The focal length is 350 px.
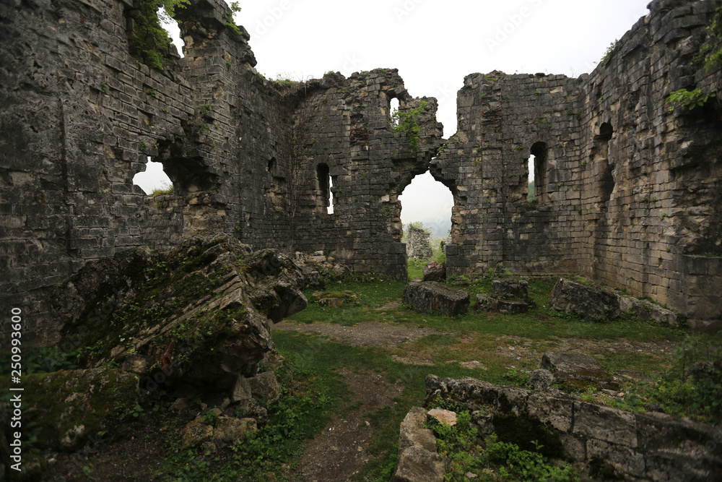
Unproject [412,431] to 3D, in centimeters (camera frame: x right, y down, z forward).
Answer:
(50, 183, 336)

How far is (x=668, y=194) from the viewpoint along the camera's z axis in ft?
26.3

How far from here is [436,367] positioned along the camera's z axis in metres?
5.82

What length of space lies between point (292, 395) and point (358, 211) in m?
10.1

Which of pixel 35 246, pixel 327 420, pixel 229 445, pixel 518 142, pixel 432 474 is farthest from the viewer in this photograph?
pixel 518 142

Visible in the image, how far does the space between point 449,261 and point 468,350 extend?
6867 mm

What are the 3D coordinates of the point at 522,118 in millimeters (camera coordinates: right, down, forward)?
(5942, -4493, 12828)

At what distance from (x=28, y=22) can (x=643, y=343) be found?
39.4 ft

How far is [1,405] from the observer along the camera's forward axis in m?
2.80

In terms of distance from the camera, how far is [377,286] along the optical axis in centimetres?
1326

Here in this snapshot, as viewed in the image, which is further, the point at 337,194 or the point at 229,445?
the point at 337,194

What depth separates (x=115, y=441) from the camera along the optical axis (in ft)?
10.8

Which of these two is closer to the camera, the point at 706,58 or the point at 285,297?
the point at 285,297

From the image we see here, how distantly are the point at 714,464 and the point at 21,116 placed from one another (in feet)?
28.0

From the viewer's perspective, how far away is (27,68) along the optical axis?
5.27 meters

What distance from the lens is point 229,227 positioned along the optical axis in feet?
34.9

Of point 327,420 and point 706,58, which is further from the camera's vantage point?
point 706,58

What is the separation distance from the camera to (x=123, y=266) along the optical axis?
4949mm

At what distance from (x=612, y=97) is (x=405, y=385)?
34.6 feet

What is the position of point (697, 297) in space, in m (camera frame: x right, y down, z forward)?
(6.85, 1.15, 7.10)

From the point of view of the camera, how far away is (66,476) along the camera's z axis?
9.04ft

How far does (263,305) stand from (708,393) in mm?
4576

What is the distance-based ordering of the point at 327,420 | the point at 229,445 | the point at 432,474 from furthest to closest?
the point at 327,420
the point at 229,445
the point at 432,474
